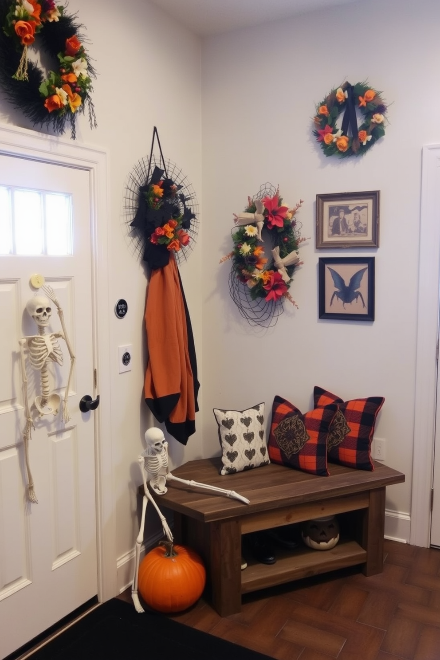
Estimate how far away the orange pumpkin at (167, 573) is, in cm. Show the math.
Edge pixels: (168, 542), (168, 613)
Physical size ≈ 30.3 cm
Size in pixels = 613 − 542 = 71 px
Focal length ≈ 550 px
Depth = focal length × physical size ÷ size in pixels = 550 × 30.3 ÷ 71 = 234.7 cm
